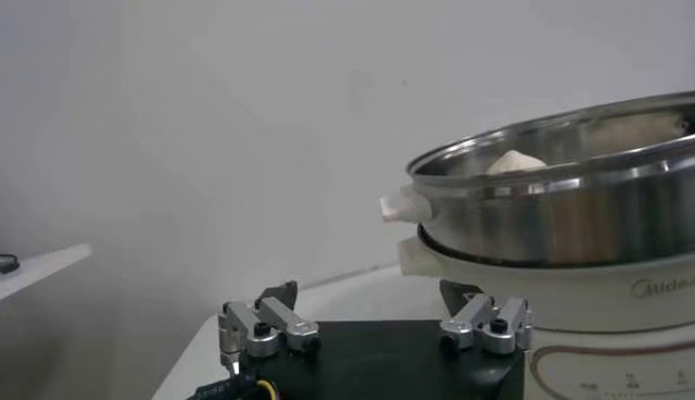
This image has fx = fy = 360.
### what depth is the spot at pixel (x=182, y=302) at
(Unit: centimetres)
It's roughly 69.4 cm from the lens.

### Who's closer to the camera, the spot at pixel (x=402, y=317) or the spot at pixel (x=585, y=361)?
The spot at pixel (x=585, y=361) is closest.

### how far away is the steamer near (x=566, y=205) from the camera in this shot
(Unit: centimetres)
The steamer near (x=566, y=205) sits about 23.4 cm away.

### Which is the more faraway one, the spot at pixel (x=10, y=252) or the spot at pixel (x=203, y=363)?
The spot at pixel (x=10, y=252), it's more distant.

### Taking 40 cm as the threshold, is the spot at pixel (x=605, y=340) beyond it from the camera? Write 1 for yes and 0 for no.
0

